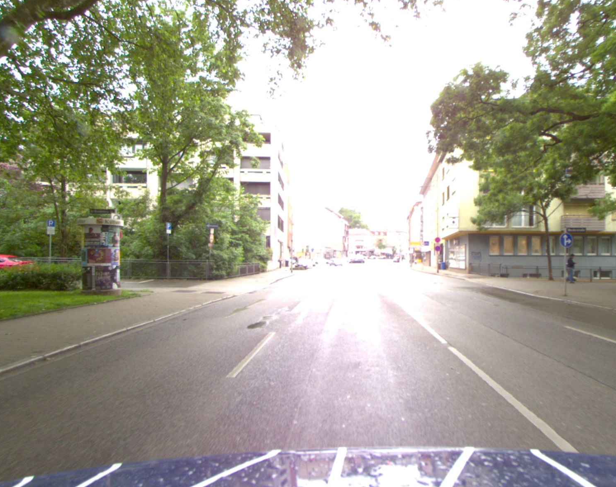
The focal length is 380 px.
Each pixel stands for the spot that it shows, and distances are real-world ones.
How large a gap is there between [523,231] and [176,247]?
28.0 m

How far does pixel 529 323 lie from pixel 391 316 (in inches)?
140

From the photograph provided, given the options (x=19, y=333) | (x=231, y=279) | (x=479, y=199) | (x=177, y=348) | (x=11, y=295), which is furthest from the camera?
(x=479, y=199)

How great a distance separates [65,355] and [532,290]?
1927cm

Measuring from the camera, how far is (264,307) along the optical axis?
1282 cm

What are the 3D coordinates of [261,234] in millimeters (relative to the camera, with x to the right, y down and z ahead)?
(-3836, -703, 34083)

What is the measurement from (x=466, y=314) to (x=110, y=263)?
12306mm

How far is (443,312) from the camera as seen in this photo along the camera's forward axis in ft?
34.7

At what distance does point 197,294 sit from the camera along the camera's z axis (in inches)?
678

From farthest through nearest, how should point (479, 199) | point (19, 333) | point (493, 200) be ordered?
point (479, 199)
point (493, 200)
point (19, 333)

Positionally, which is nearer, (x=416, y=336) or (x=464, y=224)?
(x=416, y=336)

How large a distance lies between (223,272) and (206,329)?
15305 mm

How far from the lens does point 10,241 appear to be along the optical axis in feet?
82.4

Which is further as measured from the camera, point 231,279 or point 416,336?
point 231,279

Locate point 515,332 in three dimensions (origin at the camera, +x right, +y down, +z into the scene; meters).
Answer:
(4.62, 1.96, 7.79)

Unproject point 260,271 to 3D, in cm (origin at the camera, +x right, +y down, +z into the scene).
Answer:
(-397, 253, 3410)

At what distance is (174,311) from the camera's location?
1197 cm

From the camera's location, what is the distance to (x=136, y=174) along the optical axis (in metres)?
44.2

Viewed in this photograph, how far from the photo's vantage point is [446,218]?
131 ft

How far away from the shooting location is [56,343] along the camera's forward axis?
25.6 feet

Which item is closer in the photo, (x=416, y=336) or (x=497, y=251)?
(x=416, y=336)

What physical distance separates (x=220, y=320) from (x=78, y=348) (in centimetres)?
360

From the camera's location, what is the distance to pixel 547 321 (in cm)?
926
